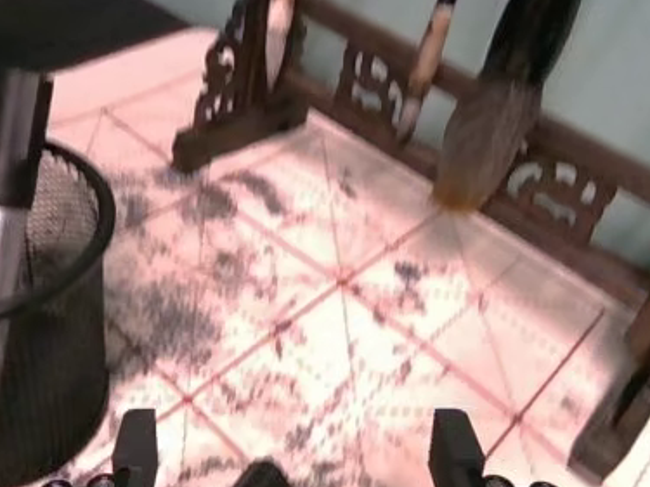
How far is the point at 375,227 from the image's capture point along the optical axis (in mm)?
376

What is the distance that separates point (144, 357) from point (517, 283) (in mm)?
194

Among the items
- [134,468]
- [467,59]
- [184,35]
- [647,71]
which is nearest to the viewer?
[134,468]

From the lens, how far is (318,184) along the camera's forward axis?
15.63 inches

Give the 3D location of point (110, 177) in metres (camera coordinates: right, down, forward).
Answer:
(-0.119, -0.036, 0.369)

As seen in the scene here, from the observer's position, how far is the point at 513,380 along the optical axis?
0.32 meters

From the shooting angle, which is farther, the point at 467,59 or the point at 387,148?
the point at 467,59

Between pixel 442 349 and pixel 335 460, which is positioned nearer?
pixel 335 460

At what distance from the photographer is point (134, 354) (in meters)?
0.29

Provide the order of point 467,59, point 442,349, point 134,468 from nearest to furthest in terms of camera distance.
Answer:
point 134,468, point 442,349, point 467,59

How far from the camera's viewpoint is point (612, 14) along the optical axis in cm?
35.4

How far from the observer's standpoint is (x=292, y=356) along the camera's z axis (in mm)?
301

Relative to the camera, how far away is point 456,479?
148 mm

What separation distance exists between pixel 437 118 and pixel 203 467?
0.883 ft

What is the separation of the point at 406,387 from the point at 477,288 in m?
0.08

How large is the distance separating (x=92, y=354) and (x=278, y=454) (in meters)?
0.08

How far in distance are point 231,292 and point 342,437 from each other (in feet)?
0.29

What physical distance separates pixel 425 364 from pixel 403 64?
0.447ft

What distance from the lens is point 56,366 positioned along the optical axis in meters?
0.21

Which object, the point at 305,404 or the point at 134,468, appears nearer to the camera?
the point at 134,468

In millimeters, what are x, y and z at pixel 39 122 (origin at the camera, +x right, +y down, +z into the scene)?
(-92, -39, 211)

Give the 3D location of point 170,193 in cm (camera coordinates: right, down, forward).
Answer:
(-8.5, -2.8, 36.8)

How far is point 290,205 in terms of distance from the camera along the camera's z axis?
378 millimetres
